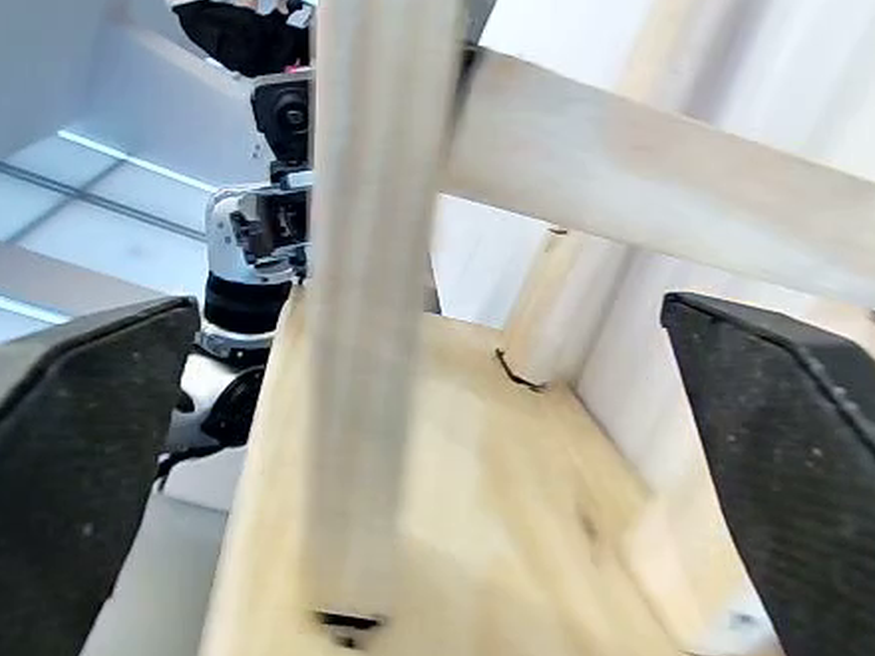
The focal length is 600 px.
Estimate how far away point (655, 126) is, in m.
0.123
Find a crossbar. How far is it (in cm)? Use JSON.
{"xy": [689, 191], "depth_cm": 12.8}
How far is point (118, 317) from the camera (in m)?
0.083
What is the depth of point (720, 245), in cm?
13.3
